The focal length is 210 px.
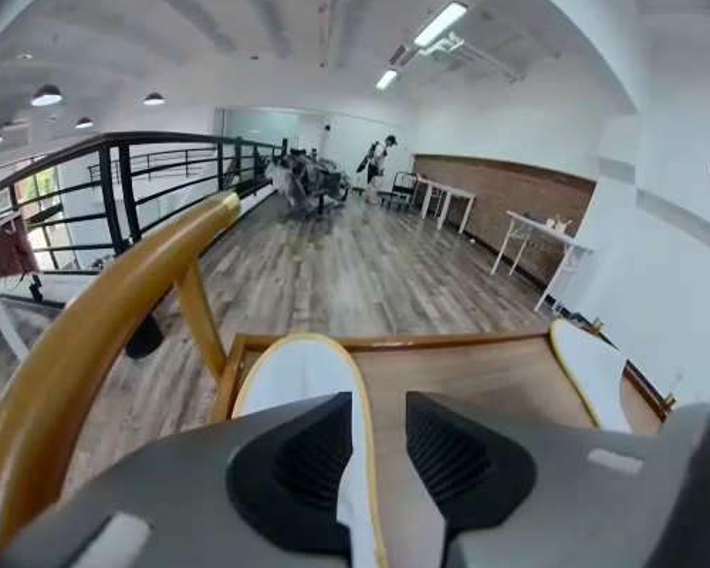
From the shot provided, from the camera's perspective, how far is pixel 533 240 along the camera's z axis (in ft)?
7.438

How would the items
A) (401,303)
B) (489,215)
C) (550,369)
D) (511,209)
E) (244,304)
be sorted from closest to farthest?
(550,369) → (244,304) → (401,303) → (511,209) → (489,215)

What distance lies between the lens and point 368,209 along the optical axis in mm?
4091

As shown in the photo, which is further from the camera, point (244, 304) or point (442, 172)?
point (442, 172)

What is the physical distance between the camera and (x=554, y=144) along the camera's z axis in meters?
1.710

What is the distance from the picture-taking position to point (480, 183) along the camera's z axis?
3.210 meters

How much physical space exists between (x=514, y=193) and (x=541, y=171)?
0.535 m

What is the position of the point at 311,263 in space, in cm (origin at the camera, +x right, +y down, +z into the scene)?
(-37.6, -18.0, 185.0)

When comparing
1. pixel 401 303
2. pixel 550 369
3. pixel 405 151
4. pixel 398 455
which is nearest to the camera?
pixel 398 455

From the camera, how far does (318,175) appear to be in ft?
11.097

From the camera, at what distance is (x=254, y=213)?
2.940 meters

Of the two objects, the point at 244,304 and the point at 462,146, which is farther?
the point at 462,146

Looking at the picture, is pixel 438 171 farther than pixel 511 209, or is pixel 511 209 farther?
pixel 438 171

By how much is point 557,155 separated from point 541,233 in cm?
102.2

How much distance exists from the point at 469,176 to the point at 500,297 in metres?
2.833

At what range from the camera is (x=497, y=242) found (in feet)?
9.530

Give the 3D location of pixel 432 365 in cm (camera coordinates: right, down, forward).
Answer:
(8.6, 9.2, 22.0)

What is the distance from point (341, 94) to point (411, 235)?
458.6 centimetres

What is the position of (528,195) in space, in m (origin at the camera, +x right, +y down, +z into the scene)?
(2.353, -1.257, 2.282)

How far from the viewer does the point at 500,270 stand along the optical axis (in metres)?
2.450

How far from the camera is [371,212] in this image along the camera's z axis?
3.936 metres

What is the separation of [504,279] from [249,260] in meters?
2.758

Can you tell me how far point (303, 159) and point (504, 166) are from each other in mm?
3682
